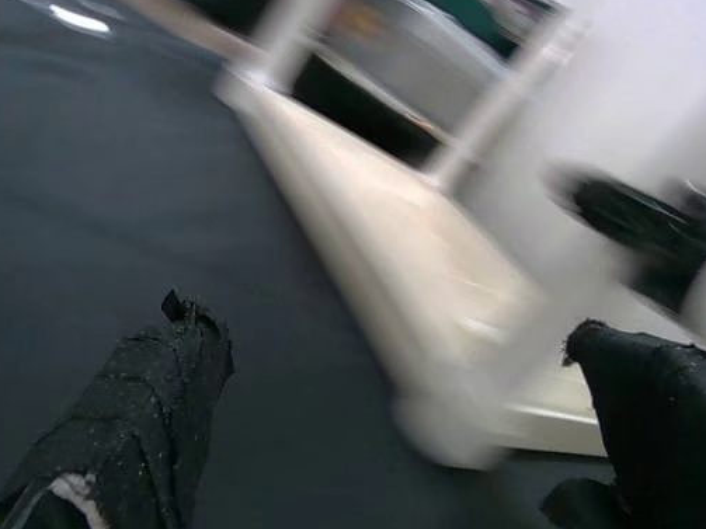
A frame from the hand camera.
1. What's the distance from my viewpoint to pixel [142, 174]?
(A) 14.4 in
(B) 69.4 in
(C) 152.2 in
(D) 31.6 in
A
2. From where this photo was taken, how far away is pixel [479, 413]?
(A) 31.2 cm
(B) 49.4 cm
A
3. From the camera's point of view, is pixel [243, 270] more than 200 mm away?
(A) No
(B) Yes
B
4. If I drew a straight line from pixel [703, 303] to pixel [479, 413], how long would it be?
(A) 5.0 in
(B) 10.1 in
A
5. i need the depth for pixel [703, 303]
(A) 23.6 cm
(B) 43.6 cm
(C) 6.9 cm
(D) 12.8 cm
A
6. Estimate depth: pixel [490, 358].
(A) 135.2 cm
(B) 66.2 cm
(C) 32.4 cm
C
